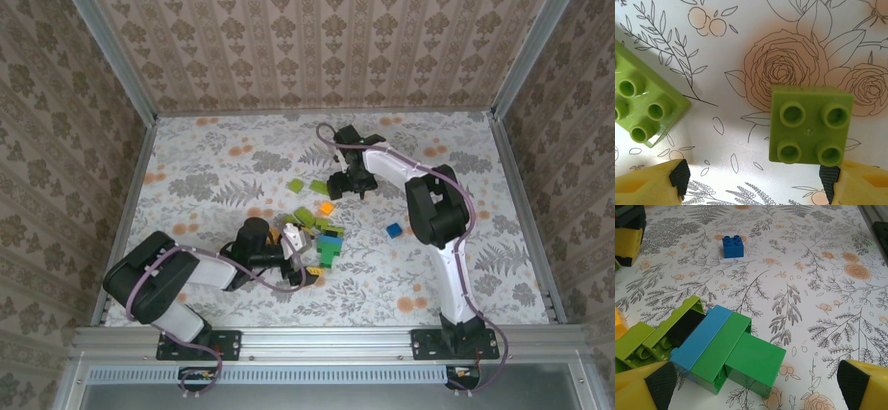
- my fingertips and the green block at pixel 721,352: how far apart?
[1] 157mm [2] 40mm [3] 80mm
- 2
